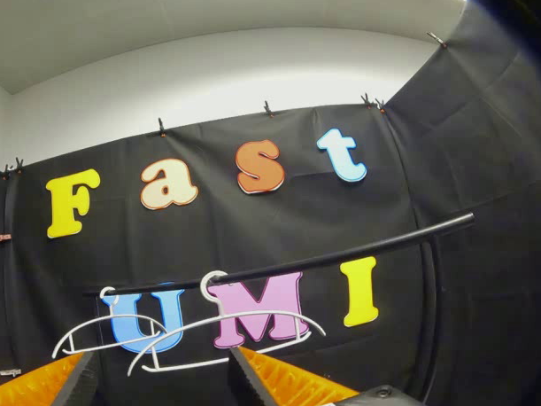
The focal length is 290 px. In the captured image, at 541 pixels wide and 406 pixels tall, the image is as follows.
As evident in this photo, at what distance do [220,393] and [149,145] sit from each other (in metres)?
1.210

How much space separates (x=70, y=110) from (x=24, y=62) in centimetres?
73.3

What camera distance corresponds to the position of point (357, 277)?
3.474 feet

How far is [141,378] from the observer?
0.774m

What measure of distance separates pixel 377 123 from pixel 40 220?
1.778m

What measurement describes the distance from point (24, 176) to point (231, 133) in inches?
41.31

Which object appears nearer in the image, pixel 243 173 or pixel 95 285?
pixel 95 285

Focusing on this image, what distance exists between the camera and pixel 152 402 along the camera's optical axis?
74.3 cm

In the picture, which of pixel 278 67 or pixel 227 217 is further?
pixel 278 67

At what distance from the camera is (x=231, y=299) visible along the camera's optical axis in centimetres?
95.5

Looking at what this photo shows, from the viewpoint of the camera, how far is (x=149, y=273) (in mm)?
948

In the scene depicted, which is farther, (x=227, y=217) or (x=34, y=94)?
(x=34, y=94)

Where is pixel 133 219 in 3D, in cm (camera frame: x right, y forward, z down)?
(-53.8, 101.6, 7.2)

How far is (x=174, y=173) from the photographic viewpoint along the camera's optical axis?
3.694ft

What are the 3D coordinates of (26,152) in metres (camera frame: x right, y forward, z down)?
(-1.623, 1.375, -0.452)

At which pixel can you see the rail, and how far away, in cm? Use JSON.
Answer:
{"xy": [297, 265], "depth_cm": 42.2}

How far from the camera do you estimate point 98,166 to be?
3.511 ft

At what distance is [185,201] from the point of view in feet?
3.556
